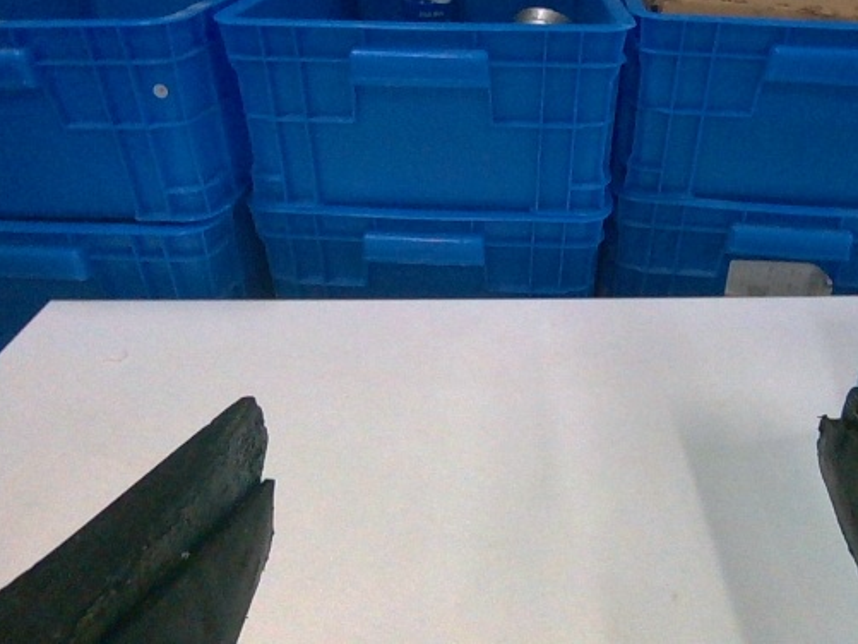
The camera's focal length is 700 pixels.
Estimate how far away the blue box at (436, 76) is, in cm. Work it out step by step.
Physical size: about 29.1 cm
Endpoints: (239, 72), (616, 81)
Size in the image = sqrt((616 - 239)^2 + (81 - 72)^2) = 377 px
Depth = focal length * physical size / size in the image = 700 * 29.1 / 377 = 54.0 cm
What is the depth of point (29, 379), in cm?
48.9
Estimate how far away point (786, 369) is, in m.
0.502
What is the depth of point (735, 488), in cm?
40.6
